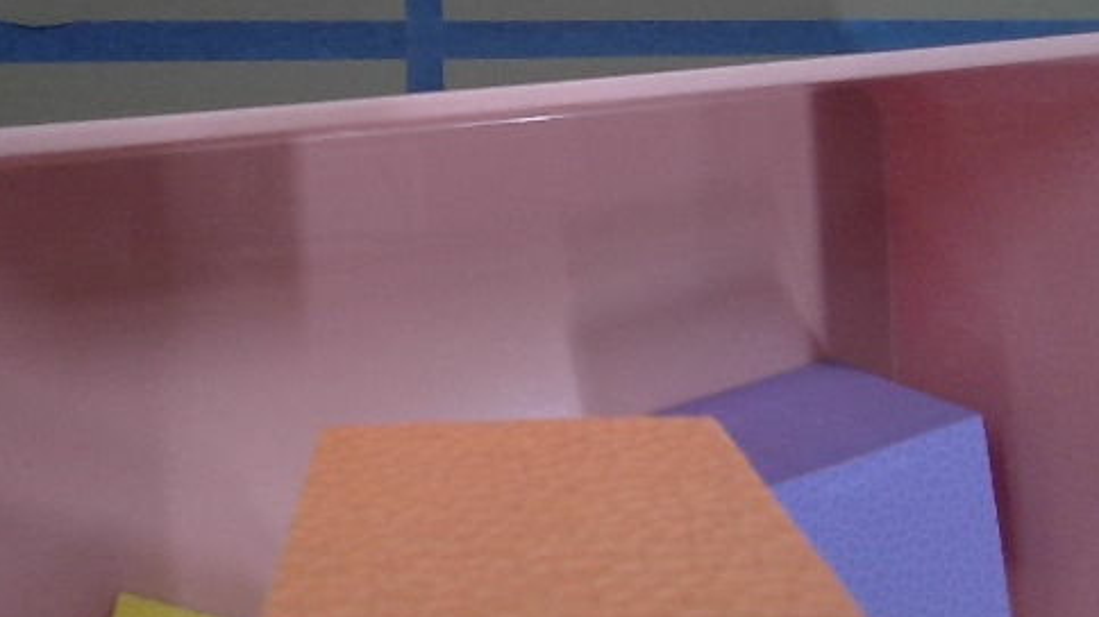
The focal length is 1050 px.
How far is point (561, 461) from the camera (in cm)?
11.1
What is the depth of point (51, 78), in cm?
25.3
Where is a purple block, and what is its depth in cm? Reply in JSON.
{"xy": [875, 463], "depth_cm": 24.3}
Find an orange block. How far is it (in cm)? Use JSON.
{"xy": [593, 559], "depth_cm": 9.3}
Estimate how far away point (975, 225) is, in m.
0.279
